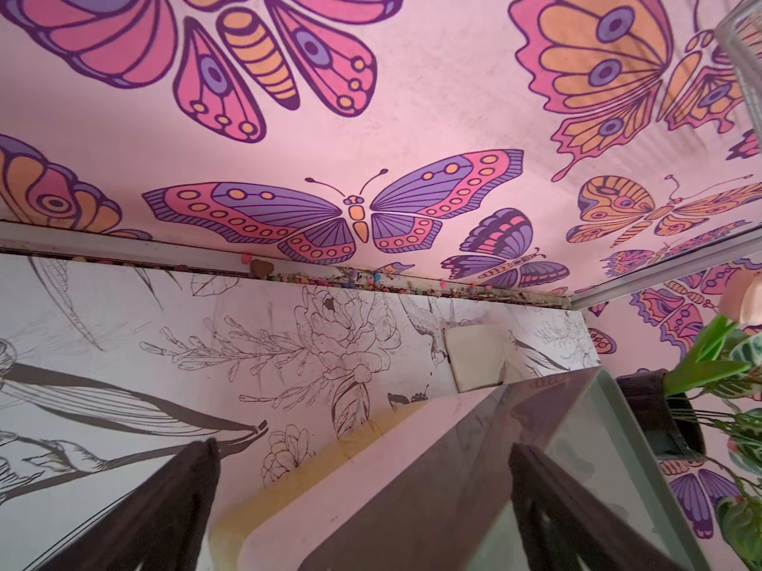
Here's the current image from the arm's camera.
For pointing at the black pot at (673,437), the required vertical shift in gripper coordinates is down.
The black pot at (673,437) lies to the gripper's right.
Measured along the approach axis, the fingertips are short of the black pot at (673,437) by 0.174m.
